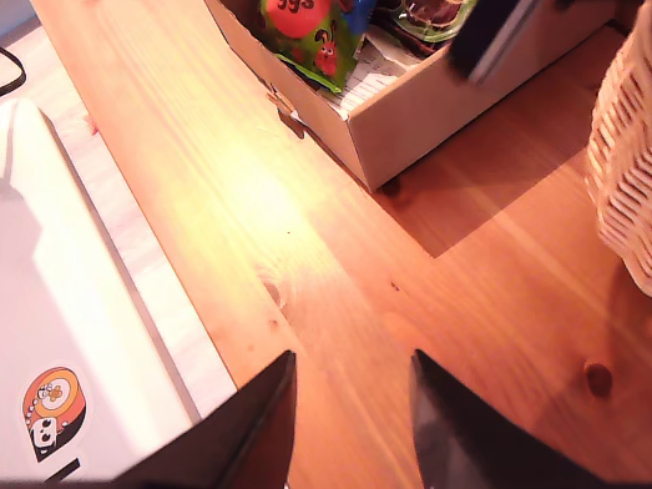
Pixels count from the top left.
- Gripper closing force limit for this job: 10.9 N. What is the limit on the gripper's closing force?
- 10.9 N
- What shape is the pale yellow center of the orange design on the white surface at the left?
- It is round.
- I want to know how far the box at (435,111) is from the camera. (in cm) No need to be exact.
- Roughly 33 centimeters
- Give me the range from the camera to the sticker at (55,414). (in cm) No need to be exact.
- Roughly 33 centimeters
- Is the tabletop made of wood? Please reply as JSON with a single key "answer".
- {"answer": "yes"}
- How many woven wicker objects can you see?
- There is one woven wicker object.
